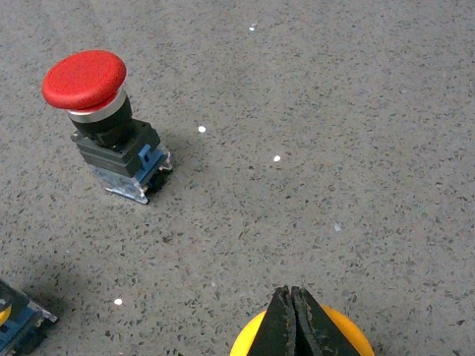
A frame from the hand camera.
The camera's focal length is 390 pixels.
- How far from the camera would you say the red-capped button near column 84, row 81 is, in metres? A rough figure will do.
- I'd say 0.18m.
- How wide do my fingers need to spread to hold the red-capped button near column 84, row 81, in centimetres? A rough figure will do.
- I'd say 4cm.
